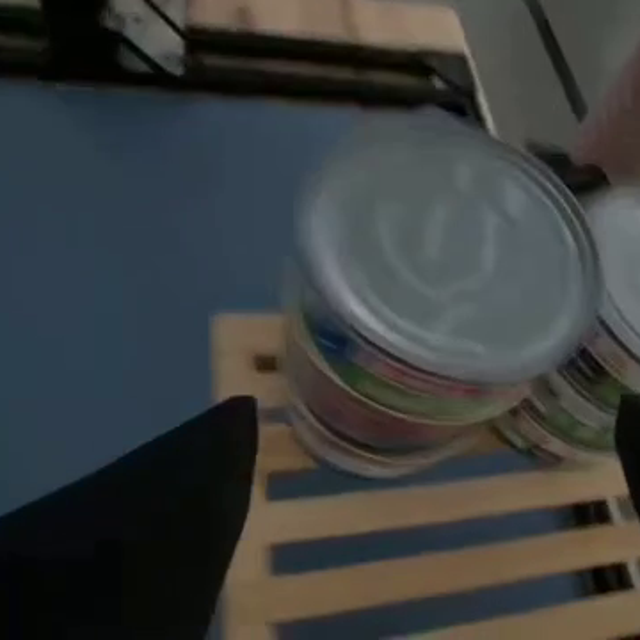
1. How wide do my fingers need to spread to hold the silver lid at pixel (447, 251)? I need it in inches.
3.4 in.
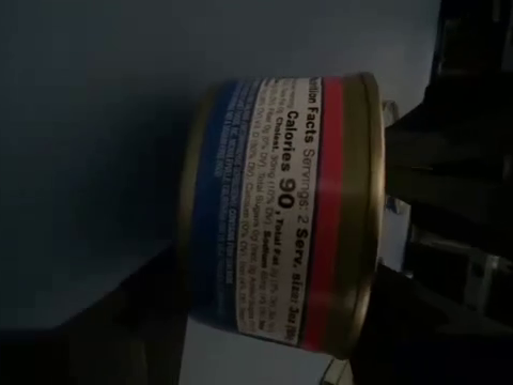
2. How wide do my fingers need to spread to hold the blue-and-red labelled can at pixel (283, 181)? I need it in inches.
1.7 in.
